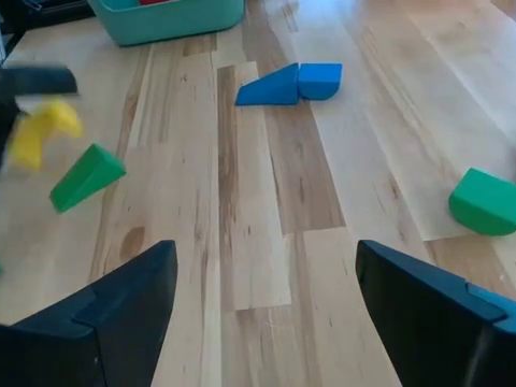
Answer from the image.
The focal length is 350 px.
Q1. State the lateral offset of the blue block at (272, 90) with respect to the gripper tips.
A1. Centering the tool tip on the blue block at (272, 90) calls for a sideways translation of 2.1 cm to the right.

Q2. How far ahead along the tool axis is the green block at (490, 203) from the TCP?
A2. Along the tool axis, the green block at (490, 203) sits beyond the tool tip by 9.5 cm.

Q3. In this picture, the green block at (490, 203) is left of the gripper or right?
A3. To center on the green block at (490, 203), the arm must translate right.

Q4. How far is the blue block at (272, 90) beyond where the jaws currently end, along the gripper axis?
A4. Looking down the gripper's axis, the fingertips are behind the blue block at (272, 90) by 24.5 cm.

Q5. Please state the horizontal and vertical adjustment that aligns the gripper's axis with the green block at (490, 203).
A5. To center the green block at (490, 203) on the tool axis, the gripper moves 13.9 cm to the right and 2.1 cm down.

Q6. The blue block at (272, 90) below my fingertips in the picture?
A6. No.

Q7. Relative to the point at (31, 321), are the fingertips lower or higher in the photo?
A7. In the photo, the fingertips appear higher than the point at (31, 321).

